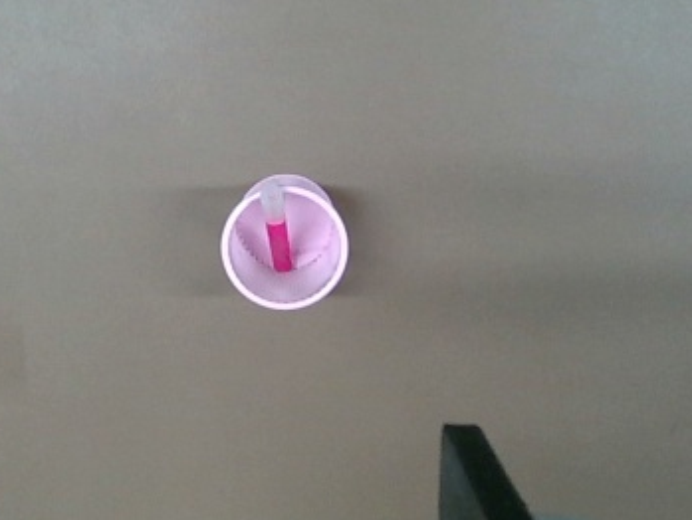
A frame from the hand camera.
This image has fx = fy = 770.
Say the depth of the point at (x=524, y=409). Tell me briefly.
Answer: In camera coordinates, the point at (x=524, y=409) has a depth of 69.0 centimeters.
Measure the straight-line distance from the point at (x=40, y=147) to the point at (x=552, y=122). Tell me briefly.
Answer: The distance of the point at (x=40, y=147) from the point at (x=552, y=122) is about 42.4 centimeters.
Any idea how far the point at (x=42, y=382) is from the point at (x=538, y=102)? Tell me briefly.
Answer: Going straight from the point at (x=42, y=382) to the point at (x=538, y=102) covers 48.3 centimeters.
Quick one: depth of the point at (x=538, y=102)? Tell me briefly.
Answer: The point at (x=538, y=102) lies at roughly 63.4 centimeters from the camera.
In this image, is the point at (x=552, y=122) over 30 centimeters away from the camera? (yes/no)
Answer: yes
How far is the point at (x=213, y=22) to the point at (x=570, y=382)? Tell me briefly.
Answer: The distance separating the point at (x=213, y=22) and the point at (x=570, y=382) is roughly 42.5 centimeters.
